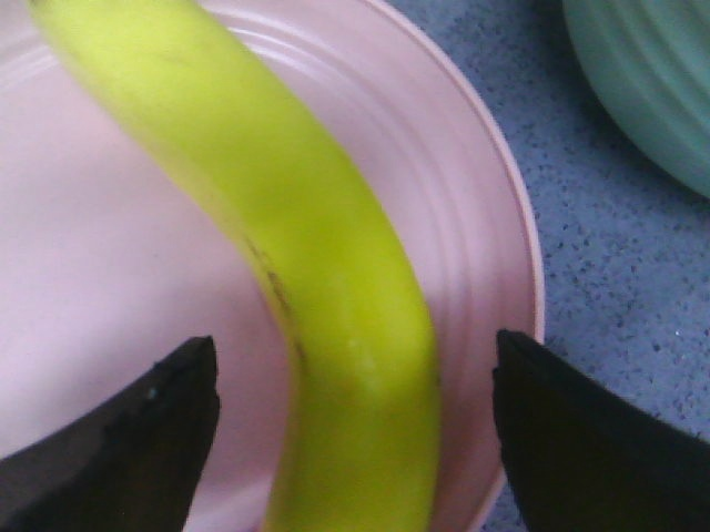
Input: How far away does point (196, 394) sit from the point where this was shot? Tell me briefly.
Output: Roughly 9.9 centimeters from the viewpoint.
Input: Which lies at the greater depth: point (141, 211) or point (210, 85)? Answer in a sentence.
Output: Point (141, 211) is further.
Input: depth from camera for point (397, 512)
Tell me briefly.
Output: 11.6 centimeters or so.
